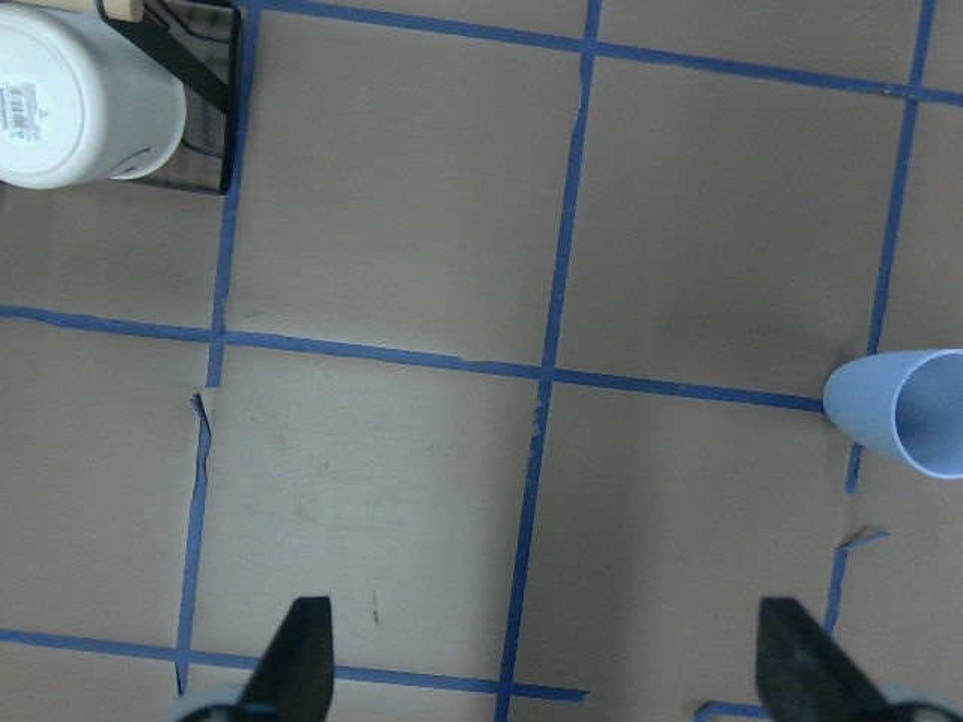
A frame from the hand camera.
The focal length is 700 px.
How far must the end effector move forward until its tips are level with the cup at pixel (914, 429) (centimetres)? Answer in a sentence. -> The forward offset of the cup at pixel (914, 429) from the gripper's fingertips along the approach axis is 31.7 cm.
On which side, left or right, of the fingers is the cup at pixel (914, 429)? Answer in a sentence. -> The cup at pixel (914, 429) lies to the gripper's right.
